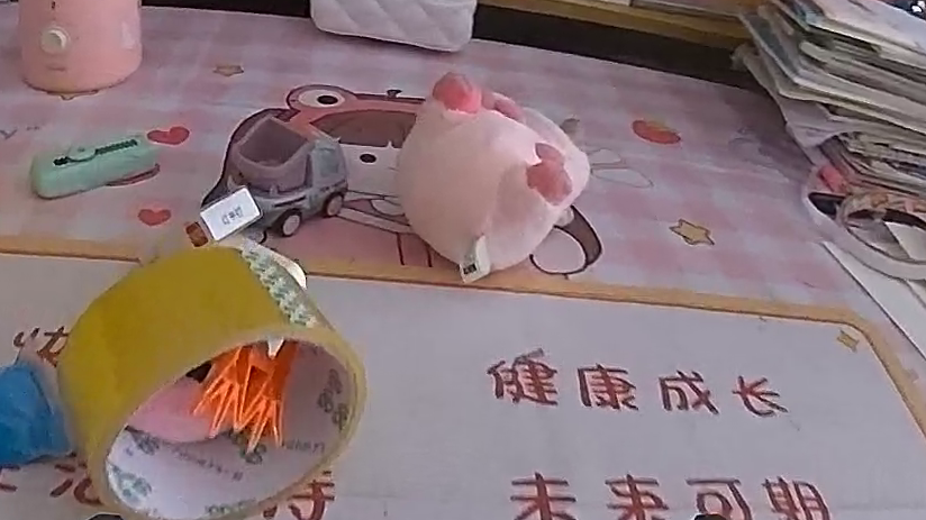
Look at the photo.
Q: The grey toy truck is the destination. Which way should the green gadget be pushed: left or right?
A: Right.
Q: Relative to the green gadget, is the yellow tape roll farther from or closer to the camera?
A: Closer.
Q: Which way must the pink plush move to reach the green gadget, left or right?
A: Left.
